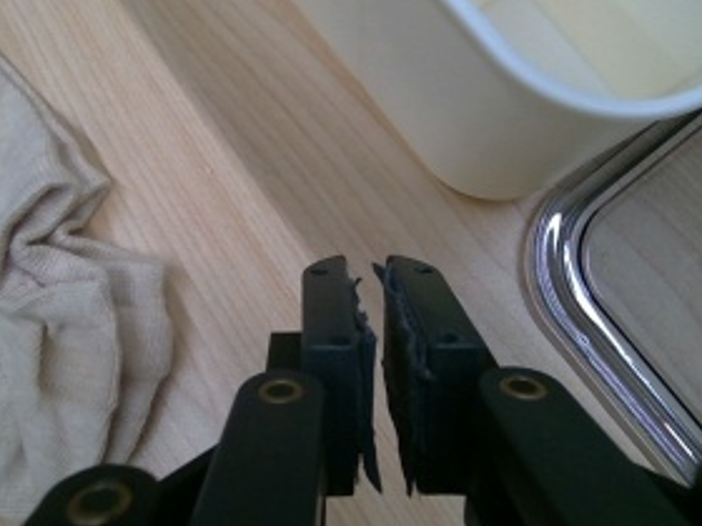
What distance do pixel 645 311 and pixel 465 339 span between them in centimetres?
11.9

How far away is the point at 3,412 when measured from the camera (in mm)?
151

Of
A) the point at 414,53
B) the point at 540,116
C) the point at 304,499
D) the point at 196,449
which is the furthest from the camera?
the point at 196,449

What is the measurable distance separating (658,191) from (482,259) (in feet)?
0.186

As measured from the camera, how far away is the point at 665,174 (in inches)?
6.64

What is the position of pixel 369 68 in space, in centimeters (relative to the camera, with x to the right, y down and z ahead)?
(0.5, -5.3, 14.8)

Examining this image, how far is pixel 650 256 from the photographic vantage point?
0.165m

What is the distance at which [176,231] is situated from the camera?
16.1 centimetres

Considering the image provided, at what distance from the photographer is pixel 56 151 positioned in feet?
0.535

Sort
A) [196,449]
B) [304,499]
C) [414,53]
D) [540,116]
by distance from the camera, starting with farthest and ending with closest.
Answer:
1. [196,449]
2. [414,53]
3. [540,116]
4. [304,499]

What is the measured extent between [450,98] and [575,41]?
0.288 feet

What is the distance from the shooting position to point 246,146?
0.166 m

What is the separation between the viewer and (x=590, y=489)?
4.8 centimetres

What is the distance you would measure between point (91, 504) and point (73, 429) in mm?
120

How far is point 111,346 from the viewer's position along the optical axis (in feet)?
0.509

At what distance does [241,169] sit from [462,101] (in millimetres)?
78

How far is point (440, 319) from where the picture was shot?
0.235ft

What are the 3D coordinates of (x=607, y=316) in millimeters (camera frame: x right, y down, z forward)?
(74, 16, 161)

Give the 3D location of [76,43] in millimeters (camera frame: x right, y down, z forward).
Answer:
(-88, -70, 168)

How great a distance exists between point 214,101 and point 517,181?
94 mm

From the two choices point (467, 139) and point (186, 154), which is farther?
point (186, 154)

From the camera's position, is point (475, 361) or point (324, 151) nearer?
point (475, 361)

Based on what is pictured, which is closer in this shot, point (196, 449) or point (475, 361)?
point (475, 361)
